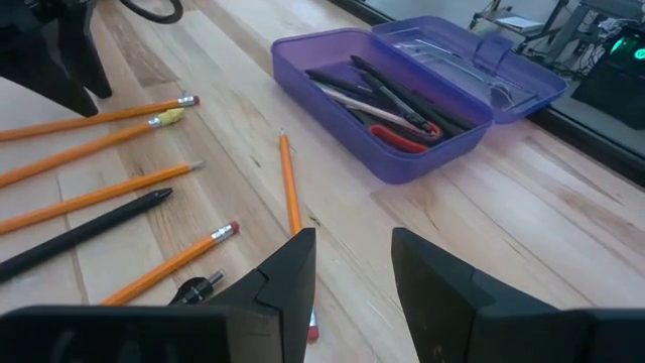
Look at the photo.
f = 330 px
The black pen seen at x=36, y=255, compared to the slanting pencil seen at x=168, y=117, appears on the left side in the image.
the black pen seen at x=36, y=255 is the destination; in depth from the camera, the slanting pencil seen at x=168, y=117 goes closer
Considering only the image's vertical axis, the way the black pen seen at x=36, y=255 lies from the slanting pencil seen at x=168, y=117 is down.
